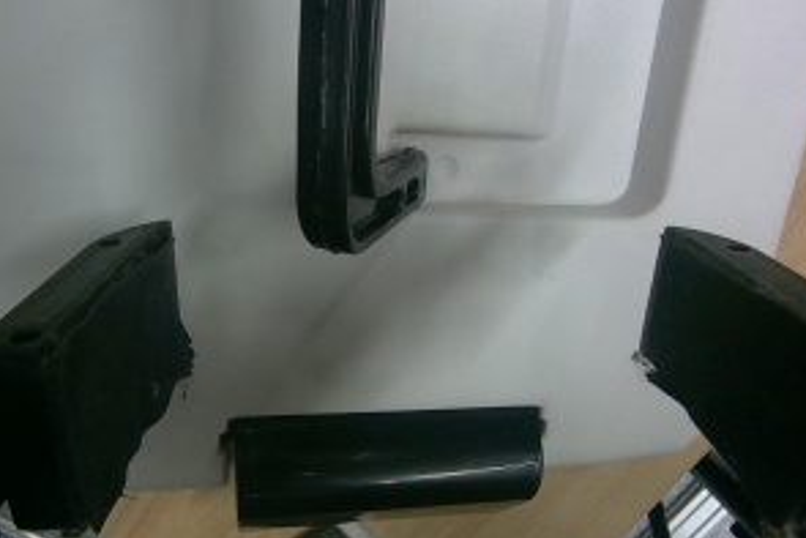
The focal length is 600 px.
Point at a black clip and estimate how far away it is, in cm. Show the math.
Location: (389, 465)
Edge pixels: (237, 472), (543, 461)
Apparent size = sqrt((543 - 237)^2 + (472 - 461)^2) = 306 px
Actual size: about 6.9 cm
Depth = focal length * actual size / apparent size = 600 * 6.9 / 306 = 13.5 cm
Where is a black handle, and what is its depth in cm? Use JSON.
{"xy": [337, 88], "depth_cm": 6.9}
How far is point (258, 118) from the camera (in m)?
0.12
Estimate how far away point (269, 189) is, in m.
0.12
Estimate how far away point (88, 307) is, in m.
0.07
